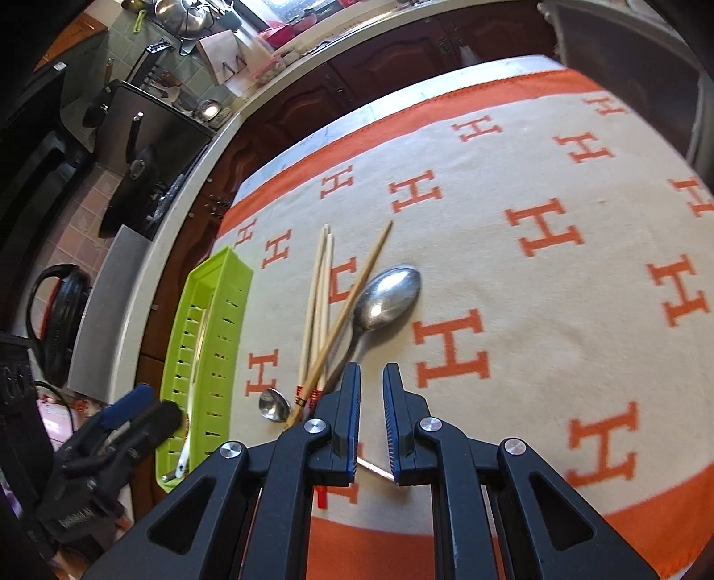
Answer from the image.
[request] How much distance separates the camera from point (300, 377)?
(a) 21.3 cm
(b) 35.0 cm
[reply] a
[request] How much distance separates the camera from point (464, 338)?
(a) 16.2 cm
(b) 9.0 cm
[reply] a
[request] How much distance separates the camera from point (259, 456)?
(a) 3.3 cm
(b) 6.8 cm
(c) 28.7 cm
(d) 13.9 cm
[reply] b
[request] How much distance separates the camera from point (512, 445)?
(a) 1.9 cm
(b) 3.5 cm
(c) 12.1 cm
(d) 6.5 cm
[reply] d
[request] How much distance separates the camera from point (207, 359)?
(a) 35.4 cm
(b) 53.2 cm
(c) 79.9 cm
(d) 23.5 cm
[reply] d
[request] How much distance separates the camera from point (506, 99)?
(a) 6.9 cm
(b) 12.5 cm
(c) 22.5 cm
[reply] c
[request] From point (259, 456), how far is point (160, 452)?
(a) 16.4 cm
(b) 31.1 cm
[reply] b
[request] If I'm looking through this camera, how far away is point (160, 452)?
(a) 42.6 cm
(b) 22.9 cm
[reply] b
